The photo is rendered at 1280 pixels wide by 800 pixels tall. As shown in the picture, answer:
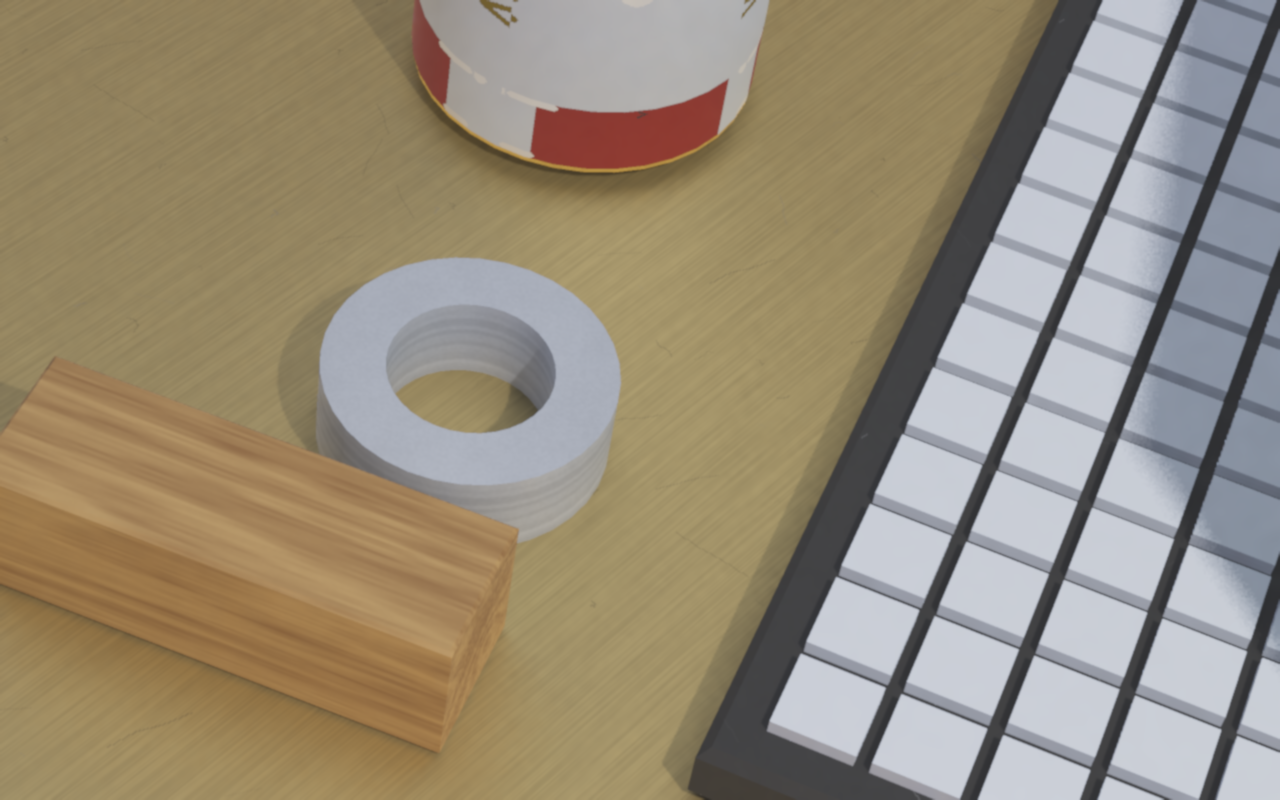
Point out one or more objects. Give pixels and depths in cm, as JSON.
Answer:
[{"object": "block", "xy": [250, 552], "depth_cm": 49.2}]

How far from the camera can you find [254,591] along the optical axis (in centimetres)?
49.0

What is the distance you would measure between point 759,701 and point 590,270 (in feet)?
0.387

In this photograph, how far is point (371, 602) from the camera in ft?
1.601

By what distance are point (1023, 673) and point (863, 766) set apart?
0.123ft

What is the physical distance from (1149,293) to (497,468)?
0.470 feet

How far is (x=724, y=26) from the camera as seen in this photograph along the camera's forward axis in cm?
58.1

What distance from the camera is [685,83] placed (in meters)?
0.587

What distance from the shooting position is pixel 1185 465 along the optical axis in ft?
1.801

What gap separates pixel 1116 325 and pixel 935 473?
2.26 inches

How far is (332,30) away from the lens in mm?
623

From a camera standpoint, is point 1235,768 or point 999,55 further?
point 999,55

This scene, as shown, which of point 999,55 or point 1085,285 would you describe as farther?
point 999,55

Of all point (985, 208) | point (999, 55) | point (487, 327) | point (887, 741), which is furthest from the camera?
point (999, 55)

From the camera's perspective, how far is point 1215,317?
1.892ft

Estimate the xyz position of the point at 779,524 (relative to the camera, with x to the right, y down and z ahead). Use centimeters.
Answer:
(2.7, 2.4, 54.9)

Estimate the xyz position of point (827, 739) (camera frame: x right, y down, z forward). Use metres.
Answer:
(0.032, 0.059, 0.497)

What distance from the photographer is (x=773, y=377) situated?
573 millimetres
